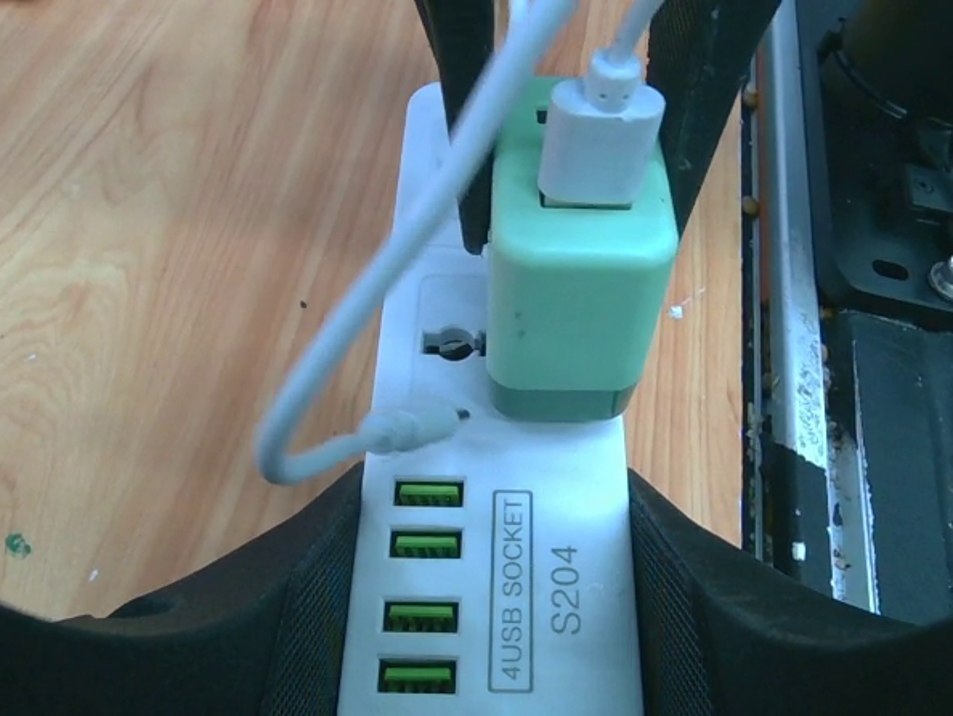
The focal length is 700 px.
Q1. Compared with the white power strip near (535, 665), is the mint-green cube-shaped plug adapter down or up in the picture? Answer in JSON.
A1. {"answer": "up"}

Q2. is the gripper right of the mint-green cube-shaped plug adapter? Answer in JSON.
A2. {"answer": false}

